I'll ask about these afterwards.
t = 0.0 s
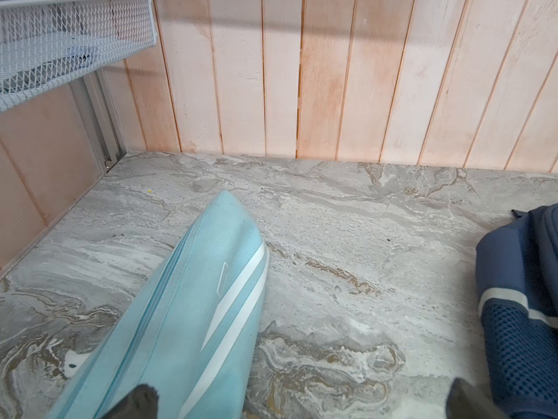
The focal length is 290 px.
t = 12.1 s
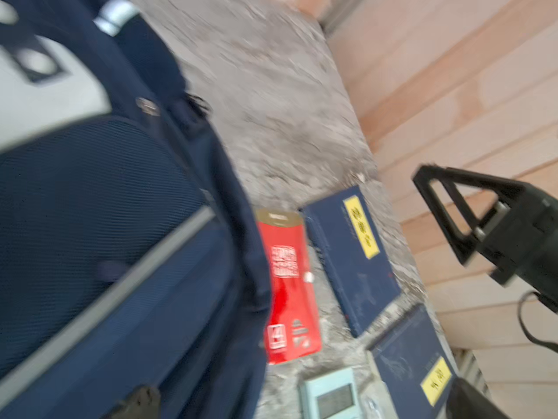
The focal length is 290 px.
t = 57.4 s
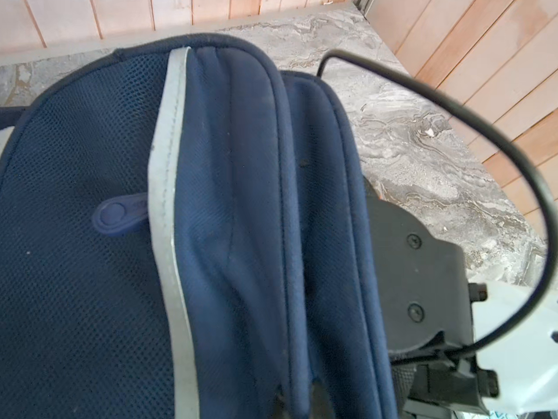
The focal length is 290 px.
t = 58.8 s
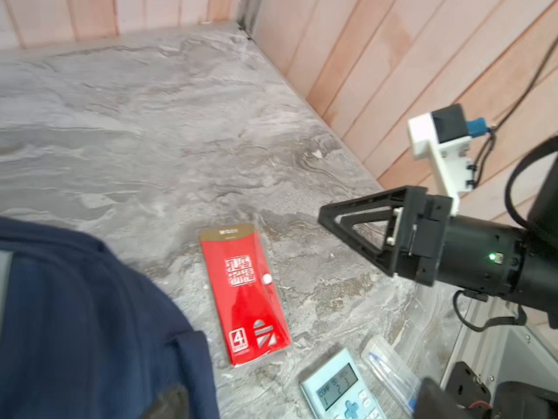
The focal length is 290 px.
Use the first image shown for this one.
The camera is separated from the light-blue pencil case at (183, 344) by 0.15 m.
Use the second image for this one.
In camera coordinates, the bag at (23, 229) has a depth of 0.19 m.
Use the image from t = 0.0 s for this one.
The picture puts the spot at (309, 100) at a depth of 0.45 m.
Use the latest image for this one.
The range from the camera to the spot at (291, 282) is 0.41 m.
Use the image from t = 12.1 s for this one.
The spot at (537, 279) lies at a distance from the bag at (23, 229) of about 0.36 m.
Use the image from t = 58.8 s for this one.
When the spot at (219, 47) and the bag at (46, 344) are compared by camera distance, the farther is the spot at (219, 47).
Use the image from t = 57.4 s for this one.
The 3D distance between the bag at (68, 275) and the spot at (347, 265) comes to 0.11 m.
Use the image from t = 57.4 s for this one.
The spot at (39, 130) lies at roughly 0.15 m from the camera.
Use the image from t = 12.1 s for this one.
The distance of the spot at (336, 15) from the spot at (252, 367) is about 0.68 m.
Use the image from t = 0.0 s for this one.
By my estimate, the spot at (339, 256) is 0.29 m from the camera.
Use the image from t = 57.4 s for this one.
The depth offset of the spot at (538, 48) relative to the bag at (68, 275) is 0.39 m.
